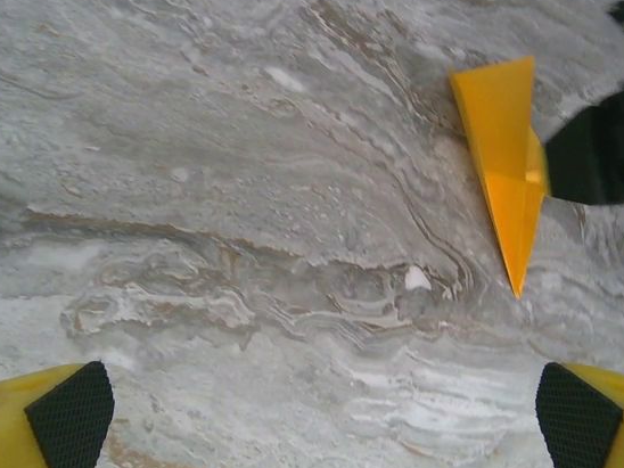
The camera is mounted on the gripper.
Q: What's the camera's distance to pixel (360, 294)? No need to be exact.
A: That's 306 mm.
Q: Estimate the real-world distance between pixel (264, 71) and pixel (539, 454). No need to be exact.
A: roughly 343 mm
Q: How long would a straight line from pixel (492, 444) to pixel (63, 29) be? No need to be exact.
A: 402 mm
Q: Say the depth of pixel (63, 29). No need to be exact.
A: The camera is 289 mm from pixel (63, 29).
Q: Which is at less depth: pixel (492, 444) or pixel (591, 35)?
A: Pixel (492, 444), I think.
Q: How far away does pixel (264, 71) sit from the point where this was shot? No need to be exact.
A: It's about 334 mm away.
